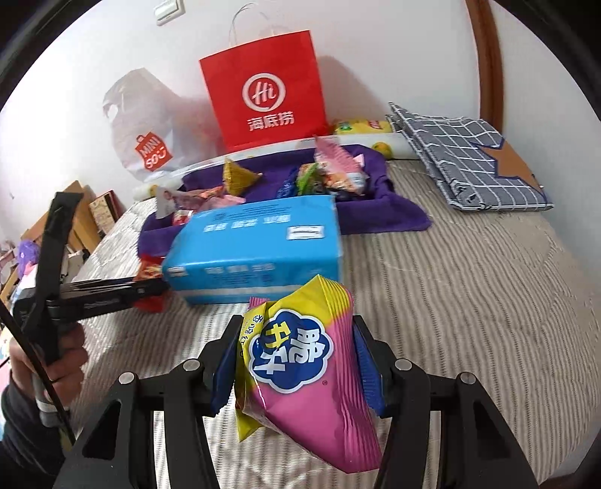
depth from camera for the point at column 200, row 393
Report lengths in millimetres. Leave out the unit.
65

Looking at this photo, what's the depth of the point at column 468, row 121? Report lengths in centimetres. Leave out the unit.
34.1

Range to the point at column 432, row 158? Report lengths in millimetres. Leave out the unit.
275

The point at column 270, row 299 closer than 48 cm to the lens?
yes

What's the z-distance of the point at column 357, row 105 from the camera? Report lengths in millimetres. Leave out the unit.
458

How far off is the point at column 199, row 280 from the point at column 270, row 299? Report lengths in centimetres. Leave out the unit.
6.5

